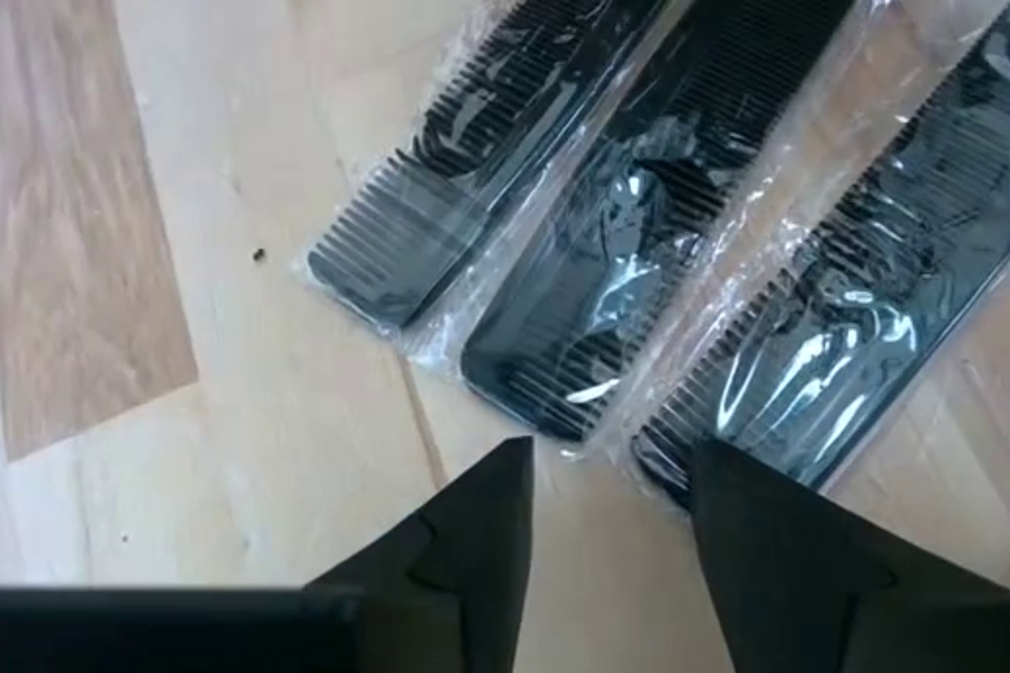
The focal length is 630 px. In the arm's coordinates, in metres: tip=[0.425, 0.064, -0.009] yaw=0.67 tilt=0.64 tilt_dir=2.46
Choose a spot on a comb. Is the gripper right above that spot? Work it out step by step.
Comb: pixel (789, 389)
Going straight down, the gripper lands at: (618, 463)
Error right in the picture: about 0.030 m
Error up in the picture: about 0.012 m
Picture right, in the arm's axes = (cos(yaw), sin(yaw)) = (cos(0.67), sin(0.67)) = (0.784, 0.621)
Picture up, in the arm's axes = (-sin(yaw), cos(yaw)) = (-0.621, 0.784)
Move = error right * picture right + error up * picture up = 0.030 * (0.784, 0.621) + 0.012 * (-0.621, 0.784) = (0.016, 0.028) m
Target = tip + move = (0.425, 0.064) + (0.016, 0.028) = (0.441, 0.092) m
Length of the move = sqrt(0.016^2 + 0.028^2) = 0.032 m
Lined up (within 0.02 m)? 0.032 >= 0.02, so no
